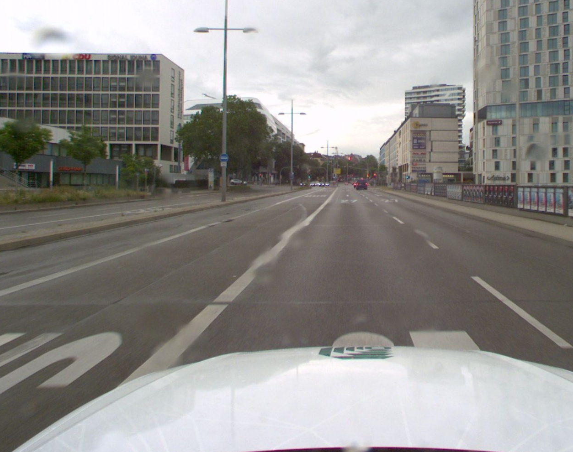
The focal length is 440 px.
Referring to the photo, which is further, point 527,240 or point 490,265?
point 527,240

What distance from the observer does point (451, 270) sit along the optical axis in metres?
7.47

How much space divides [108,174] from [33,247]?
2692 inches

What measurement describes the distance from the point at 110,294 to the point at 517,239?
362 inches

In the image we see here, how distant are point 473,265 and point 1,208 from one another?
28.5 meters

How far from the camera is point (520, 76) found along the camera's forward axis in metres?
16.7

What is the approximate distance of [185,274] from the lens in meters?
8.01

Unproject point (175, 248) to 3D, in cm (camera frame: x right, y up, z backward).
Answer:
(-254, -48, -1120)

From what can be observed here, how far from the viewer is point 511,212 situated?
55.7 feet

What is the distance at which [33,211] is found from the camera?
29.8m

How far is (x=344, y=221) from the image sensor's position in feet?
56.5

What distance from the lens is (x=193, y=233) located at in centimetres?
1450

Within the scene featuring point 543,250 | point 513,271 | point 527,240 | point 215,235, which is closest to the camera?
point 513,271

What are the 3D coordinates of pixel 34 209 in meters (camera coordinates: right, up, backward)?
(-15.65, 1.23, -30.88)

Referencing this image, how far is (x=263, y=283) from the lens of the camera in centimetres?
704

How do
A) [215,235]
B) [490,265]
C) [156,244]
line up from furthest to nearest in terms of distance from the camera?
[215,235] > [156,244] > [490,265]

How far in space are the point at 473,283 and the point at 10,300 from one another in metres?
6.48

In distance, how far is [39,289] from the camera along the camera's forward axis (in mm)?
7271

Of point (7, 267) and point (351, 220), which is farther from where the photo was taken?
point (351, 220)

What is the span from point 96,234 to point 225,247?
20.3ft

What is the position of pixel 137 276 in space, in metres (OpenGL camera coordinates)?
(-2.42, -0.79, -8.05)

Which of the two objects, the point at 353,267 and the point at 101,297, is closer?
the point at 101,297

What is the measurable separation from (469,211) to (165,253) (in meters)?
14.3
